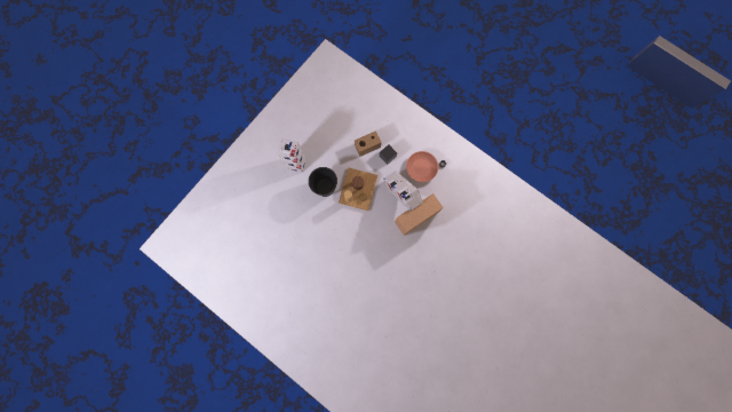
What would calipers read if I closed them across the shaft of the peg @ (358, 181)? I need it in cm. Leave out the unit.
3

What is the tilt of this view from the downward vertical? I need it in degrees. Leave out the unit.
11

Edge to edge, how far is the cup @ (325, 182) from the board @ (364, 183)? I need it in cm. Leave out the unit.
2

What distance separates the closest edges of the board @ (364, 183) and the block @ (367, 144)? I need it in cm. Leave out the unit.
4

